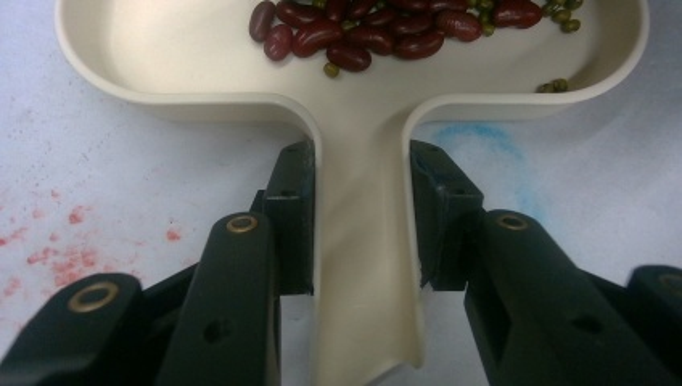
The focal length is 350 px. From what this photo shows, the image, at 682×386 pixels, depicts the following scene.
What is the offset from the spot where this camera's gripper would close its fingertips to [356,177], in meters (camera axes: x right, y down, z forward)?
(0.000, 0.000, -0.005)

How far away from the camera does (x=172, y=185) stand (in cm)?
11.5

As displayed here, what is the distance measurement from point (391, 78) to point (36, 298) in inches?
5.19

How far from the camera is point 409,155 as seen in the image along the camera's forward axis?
0.09 meters

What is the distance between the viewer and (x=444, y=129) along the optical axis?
11.3cm

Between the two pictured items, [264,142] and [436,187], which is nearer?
[436,187]

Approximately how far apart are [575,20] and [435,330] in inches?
4.21

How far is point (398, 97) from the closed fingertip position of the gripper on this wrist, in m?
0.03

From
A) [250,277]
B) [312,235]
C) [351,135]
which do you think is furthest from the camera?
[351,135]

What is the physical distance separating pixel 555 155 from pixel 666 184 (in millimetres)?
37

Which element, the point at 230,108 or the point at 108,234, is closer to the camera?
the point at 230,108

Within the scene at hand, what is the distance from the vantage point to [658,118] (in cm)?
11.9

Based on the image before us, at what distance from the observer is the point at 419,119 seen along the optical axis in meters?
0.09

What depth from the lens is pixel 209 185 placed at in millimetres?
115

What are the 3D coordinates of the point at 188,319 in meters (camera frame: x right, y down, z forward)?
(-0.020, 0.017, 0.046)

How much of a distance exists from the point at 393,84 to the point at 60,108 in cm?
11.4

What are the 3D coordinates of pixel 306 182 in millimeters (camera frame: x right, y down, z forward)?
(-7, -2, 75)

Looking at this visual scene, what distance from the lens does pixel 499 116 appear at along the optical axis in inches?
4.09

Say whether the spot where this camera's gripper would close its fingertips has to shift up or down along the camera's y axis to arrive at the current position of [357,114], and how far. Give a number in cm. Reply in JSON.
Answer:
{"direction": "up", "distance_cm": 1.9}

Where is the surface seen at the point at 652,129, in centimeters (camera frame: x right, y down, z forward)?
(10.6, -2.2, 11.8)

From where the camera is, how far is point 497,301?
0.199 ft

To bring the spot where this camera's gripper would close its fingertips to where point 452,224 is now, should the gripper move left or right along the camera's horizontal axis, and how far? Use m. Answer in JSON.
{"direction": "right", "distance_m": 0.018}

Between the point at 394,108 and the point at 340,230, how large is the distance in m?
0.04

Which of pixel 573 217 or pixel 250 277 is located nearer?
pixel 250 277

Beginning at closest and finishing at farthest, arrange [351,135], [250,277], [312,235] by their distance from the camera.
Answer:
[250,277], [312,235], [351,135]

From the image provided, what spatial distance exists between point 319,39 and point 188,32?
0.04 m

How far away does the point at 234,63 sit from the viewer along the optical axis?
4.39 inches
